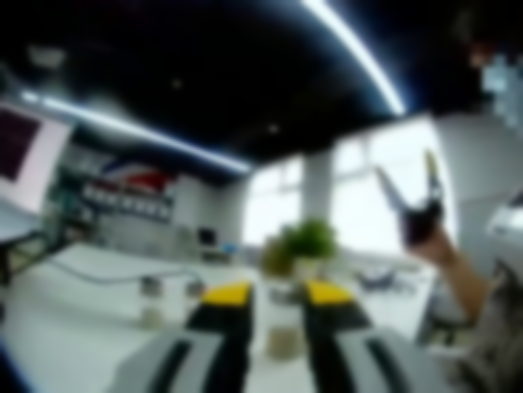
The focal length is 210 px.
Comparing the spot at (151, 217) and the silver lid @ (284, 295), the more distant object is the spot at (151, 217).
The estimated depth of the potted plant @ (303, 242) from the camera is 113 cm.
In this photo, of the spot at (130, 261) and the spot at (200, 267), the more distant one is the spot at (200, 267).
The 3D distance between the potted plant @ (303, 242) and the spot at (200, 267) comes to 65 cm.
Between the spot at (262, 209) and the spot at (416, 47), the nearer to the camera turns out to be the spot at (416, 47).
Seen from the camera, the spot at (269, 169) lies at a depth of 452 cm.
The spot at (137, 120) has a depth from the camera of 340 cm.
